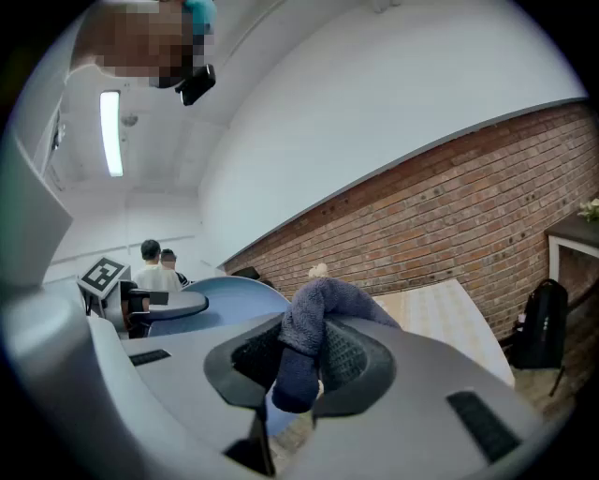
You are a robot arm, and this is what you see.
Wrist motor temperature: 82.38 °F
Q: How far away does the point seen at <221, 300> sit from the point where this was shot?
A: 22.0cm
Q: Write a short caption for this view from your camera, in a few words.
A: Gripper in a brick-walled room
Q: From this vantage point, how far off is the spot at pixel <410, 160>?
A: 67.1cm
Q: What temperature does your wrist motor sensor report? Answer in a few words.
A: 82.38 °F
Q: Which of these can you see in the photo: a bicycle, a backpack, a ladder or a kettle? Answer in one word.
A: Backpack
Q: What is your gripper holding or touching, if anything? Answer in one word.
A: Cloth
